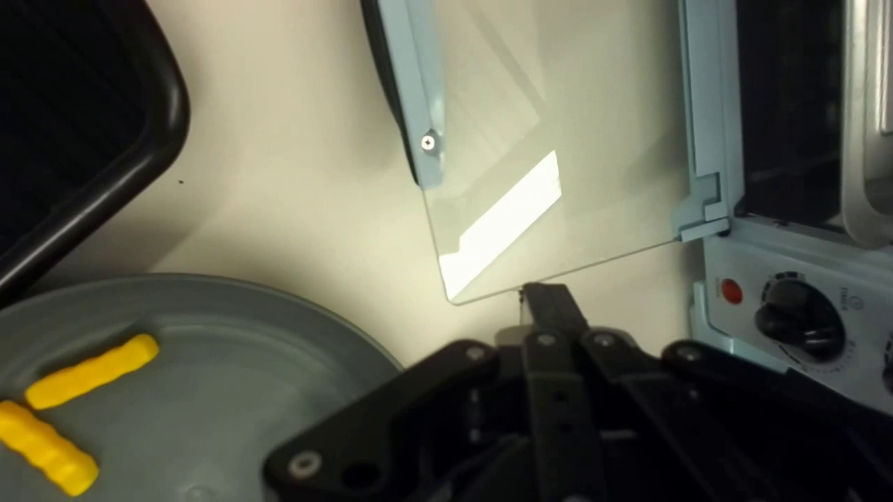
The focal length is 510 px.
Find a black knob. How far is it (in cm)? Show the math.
Location: (801, 320)
Edge pixels: (765, 299), (845, 337)
Size in the image = √((845 - 765)² + (337 - 299)²) = 89 px
True size ≈ 3.6 cm
Distance = focal length × true size / size in the image = 510 × 3.6 / 89 = 20.6 cm
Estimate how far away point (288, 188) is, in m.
0.24
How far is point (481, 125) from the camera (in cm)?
26.0
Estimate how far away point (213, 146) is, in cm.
23.1
